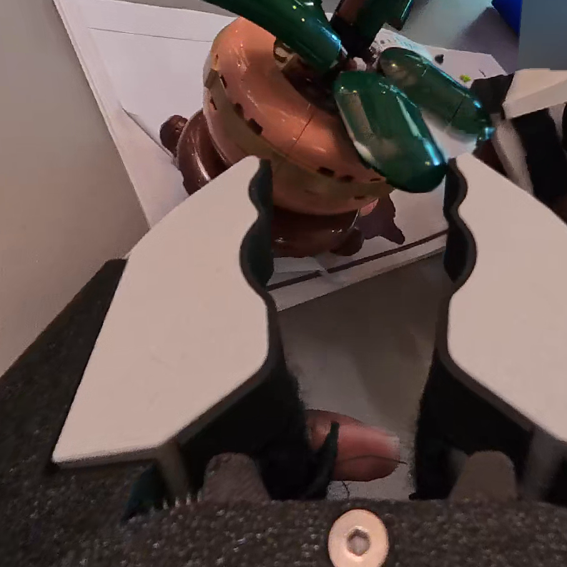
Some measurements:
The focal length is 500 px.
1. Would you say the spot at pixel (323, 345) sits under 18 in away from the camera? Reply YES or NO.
YES
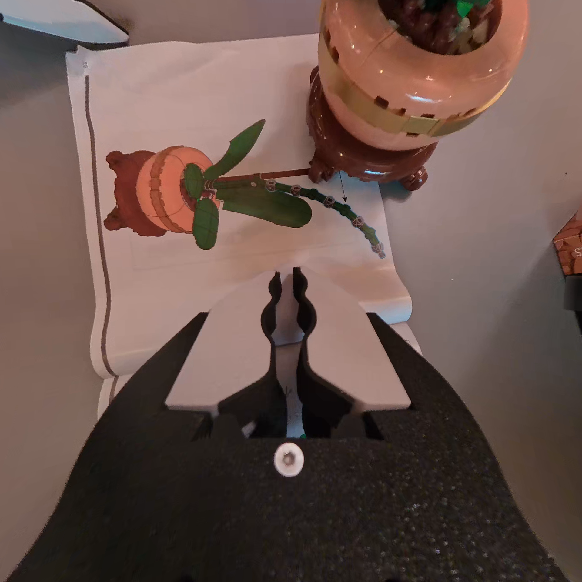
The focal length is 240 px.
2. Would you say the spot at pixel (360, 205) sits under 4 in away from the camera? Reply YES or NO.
NO
